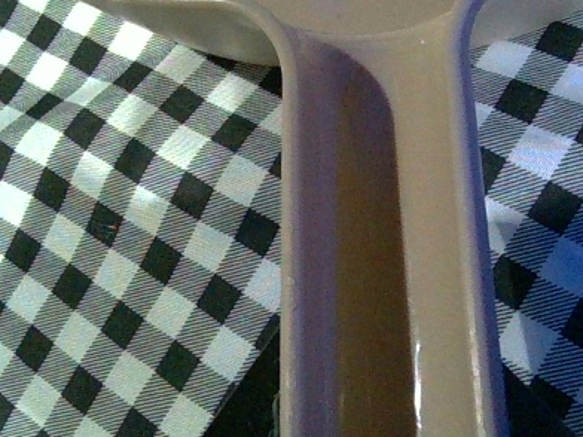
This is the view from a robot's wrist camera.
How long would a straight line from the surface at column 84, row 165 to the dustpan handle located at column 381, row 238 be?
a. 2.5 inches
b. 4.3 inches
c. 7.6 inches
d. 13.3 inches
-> b
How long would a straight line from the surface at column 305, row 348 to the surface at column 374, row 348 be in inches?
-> 0.5 inches.
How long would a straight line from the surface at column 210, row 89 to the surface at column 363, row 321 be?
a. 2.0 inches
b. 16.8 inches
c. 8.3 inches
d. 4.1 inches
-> d
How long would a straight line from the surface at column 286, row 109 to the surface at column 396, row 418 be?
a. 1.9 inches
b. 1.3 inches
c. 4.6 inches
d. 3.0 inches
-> a
